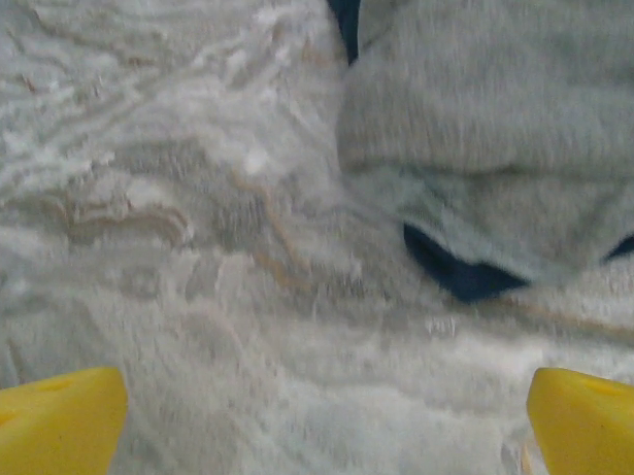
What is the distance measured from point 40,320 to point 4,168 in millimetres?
85

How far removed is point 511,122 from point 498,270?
0.177 feet

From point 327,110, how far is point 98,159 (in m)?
0.12

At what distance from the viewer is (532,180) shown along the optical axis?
12.5 centimetres

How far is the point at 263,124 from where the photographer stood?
0.20 metres

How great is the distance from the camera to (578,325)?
0.521 feet

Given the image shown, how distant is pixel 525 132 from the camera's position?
0.12 meters

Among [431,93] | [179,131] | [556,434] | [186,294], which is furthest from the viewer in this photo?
[179,131]

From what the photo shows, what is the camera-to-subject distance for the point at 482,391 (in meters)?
0.15

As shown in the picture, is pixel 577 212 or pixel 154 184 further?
pixel 154 184

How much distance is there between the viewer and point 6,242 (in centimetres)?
17.7

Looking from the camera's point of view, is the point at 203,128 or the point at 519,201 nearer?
the point at 519,201

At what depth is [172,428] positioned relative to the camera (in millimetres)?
144

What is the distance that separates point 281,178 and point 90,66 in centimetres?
13.3

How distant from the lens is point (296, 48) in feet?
0.75

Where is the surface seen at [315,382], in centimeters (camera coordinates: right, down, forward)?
(0.0, 5.4, 15.0)

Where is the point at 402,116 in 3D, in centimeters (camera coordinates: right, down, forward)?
(2.6, -3.6, 12.1)

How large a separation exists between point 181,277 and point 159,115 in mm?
92

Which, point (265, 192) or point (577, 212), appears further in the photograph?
point (265, 192)

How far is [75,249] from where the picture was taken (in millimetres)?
175

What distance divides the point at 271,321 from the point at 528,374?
0.10 m

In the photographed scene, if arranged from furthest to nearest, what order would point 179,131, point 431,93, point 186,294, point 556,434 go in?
point 179,131
point 186,294
point 431,93
point 556,434

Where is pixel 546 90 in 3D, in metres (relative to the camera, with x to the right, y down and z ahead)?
(0.071, -0.046, 0.124)
